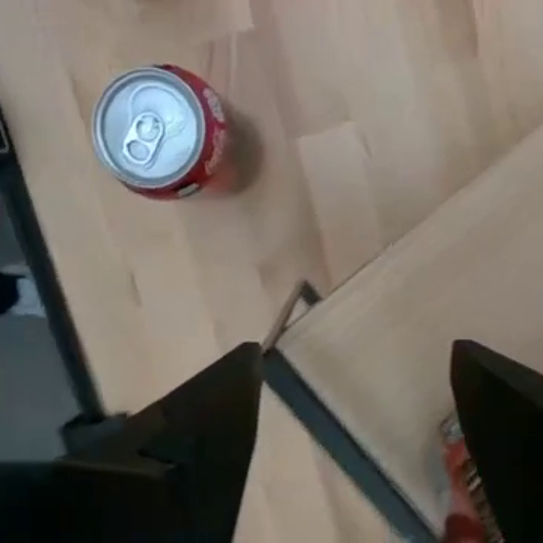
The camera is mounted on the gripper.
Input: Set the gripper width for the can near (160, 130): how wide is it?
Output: 6.2 cm
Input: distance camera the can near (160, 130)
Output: 22.3 cm
